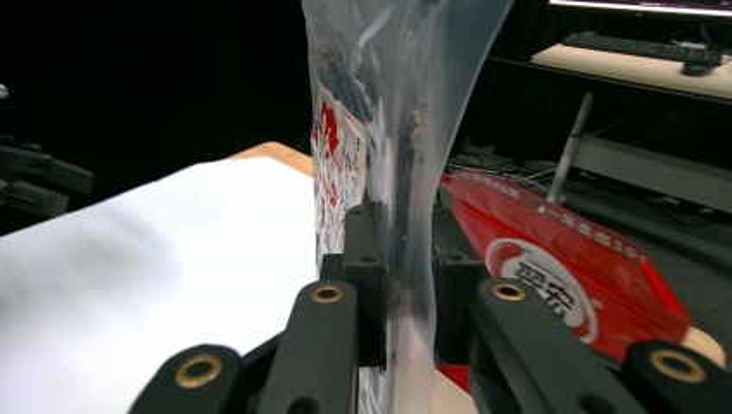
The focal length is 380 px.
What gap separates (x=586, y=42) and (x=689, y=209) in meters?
1.07

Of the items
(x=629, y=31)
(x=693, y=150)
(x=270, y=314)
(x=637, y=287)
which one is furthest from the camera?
(x=693, y=150)

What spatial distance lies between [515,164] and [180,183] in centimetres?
192.2

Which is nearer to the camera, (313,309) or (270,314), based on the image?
(313,309)

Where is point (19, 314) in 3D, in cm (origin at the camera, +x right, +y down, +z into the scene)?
(-37.4, 11.7, 40.4)

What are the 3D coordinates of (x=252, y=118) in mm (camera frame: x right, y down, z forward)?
(-448, -354, 1493)

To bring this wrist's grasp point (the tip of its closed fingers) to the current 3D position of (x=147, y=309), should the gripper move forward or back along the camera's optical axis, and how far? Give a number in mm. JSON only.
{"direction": "forward", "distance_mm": 303}

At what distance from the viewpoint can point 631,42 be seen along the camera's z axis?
4.161 ft

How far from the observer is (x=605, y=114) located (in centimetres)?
166.6

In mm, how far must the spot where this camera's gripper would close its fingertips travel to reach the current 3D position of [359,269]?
36

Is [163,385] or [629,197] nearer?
[163,385]

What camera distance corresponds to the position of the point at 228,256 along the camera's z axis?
492mm

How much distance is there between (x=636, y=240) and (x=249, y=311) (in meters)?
1.76

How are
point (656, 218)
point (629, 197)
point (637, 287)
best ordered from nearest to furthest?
point (637, 287) → point (656, 218) → point (629, 197)

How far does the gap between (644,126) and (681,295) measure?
73.4 cm

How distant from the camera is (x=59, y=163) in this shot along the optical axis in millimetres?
394

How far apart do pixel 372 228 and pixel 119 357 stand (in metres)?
0.39

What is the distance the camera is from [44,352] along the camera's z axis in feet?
1.21

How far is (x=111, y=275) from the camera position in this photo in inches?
17.91

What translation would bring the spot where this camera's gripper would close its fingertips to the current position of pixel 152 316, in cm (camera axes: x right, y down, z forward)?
(-24.1, 11.3, 29.5)

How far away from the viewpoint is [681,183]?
55.94 inches

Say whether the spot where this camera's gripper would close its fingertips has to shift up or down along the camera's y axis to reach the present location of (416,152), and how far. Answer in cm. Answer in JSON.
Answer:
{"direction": "up", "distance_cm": 1.7}

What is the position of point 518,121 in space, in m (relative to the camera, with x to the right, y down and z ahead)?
(0.858, -0.479, 2.097)

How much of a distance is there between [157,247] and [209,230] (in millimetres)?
69

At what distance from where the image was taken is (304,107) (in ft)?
5.58

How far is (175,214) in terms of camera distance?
0.56m

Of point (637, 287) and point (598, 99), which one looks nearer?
point (637, 287)
